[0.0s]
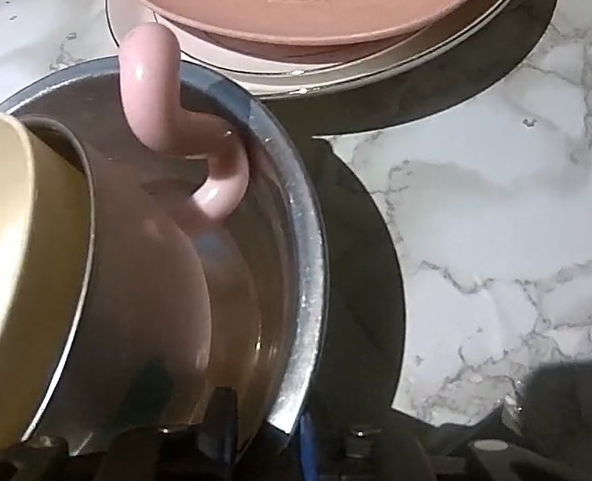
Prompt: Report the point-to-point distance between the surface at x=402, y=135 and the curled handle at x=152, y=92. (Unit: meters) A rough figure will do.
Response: 0.11 meters

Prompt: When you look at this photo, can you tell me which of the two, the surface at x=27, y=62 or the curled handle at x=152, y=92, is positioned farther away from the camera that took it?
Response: The surface at x=27, y=62

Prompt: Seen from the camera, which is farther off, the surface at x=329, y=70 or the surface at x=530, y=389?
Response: The surface at x=329, y=70

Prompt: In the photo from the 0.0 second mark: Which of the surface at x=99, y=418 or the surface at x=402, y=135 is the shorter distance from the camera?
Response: The surface at x=99, y=418

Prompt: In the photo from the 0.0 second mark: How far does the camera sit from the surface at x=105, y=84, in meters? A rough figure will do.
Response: 0.18 meters

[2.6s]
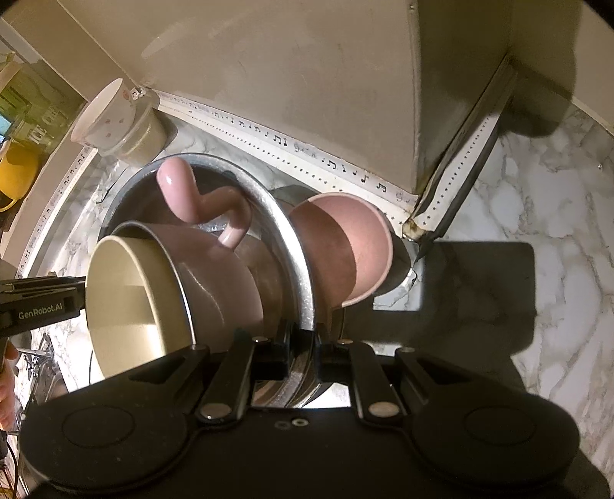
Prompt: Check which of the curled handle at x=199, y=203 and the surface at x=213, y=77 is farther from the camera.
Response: The surface at x=213, y=77

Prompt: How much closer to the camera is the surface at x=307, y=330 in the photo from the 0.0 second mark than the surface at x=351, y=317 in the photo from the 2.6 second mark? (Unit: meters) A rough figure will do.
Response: 0.09 meters

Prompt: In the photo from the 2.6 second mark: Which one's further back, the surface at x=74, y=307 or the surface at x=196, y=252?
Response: The surface at x=74, y=307

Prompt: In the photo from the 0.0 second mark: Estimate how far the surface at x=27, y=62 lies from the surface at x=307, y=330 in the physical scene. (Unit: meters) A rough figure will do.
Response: 0.28 meters

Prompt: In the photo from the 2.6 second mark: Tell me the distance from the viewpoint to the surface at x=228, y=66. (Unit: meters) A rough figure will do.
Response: 0.16 meters

